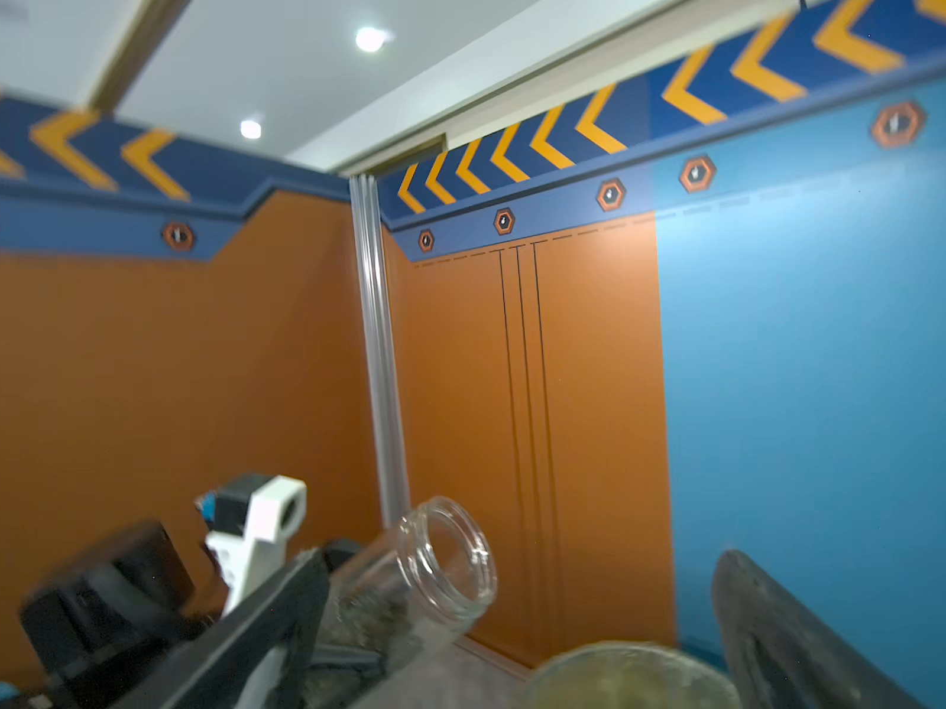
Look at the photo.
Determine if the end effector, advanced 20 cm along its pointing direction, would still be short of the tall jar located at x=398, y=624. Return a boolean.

False

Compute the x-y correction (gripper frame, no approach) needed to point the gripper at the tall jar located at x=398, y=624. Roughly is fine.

Left: 3 in; down: 7 in.

